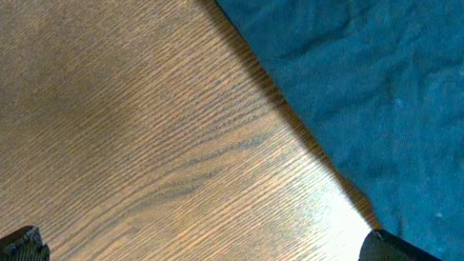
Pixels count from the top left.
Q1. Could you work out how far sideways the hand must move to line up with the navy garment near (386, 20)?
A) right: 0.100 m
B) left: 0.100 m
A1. A)

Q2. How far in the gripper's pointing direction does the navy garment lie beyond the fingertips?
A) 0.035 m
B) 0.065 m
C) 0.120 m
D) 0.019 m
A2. C)

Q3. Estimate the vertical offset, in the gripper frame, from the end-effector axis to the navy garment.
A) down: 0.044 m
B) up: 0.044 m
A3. B)

